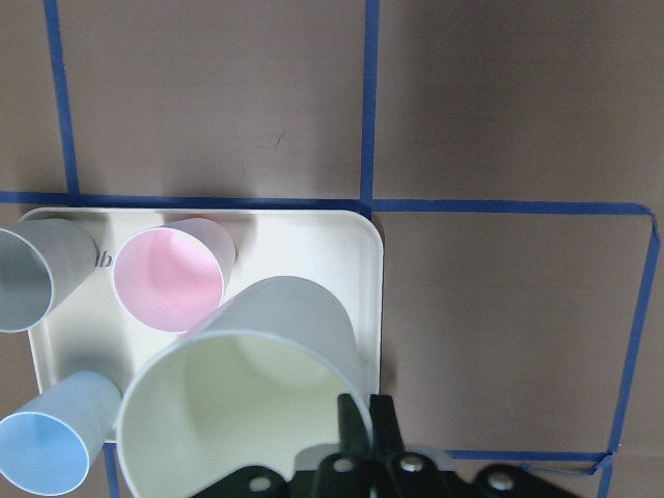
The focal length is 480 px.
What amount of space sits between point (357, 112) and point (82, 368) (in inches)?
13.09

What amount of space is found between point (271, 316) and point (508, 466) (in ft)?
0.270

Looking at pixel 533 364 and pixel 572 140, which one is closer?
pixel 572 140

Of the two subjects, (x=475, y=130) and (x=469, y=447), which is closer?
(x=475, y=130)

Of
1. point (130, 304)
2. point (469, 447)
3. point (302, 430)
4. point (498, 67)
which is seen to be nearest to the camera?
point (302, 430)

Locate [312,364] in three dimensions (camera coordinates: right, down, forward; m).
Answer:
(-0.010, 0.052, 0.219)

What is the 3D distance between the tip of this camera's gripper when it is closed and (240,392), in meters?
0.075

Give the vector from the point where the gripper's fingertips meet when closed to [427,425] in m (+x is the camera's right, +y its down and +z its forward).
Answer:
(0.075, 0.106, 0.289)

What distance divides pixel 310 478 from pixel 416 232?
0.302 meters

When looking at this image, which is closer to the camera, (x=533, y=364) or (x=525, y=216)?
(x=525, y=216)

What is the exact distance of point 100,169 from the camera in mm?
390

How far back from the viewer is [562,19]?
35.3 cm

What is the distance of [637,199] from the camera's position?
0.388 metres

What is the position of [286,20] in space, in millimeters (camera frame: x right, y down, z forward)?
(-35, -171, 357)

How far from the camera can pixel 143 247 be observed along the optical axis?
351 mm

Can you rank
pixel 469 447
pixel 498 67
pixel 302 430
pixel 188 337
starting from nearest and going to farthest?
pixel 188 337 → pixel 302 430 → pixel 498 67 → pixel 469 447

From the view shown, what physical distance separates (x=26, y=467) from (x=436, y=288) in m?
0.357

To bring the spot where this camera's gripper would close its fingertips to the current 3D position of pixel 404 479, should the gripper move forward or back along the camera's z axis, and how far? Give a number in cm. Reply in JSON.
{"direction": "back", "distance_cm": 5.3}

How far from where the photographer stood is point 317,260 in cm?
40.6

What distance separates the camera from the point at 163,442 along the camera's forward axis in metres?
0.168

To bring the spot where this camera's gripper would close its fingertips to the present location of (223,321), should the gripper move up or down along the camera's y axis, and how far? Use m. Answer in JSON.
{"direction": "up", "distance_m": 0.035}

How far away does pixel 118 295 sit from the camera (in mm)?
327

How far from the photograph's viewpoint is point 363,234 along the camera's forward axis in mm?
396

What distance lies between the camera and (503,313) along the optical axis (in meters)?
0.417

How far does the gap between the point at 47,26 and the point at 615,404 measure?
0.572 m

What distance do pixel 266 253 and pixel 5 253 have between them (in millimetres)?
197

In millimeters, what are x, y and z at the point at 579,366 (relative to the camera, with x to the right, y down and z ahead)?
(219, 103, 429)
